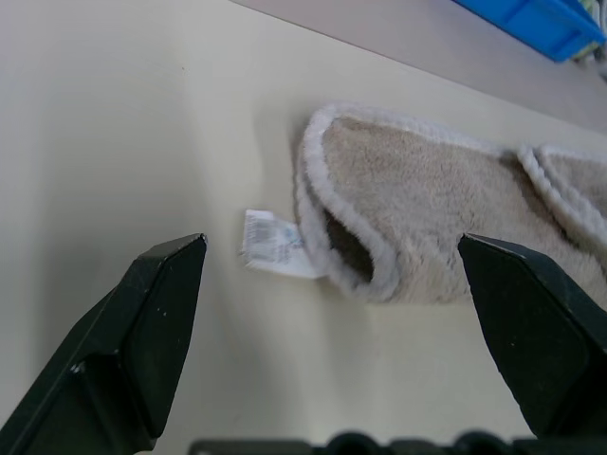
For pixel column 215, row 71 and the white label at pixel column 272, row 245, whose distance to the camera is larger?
Pixel column 215, row 71.
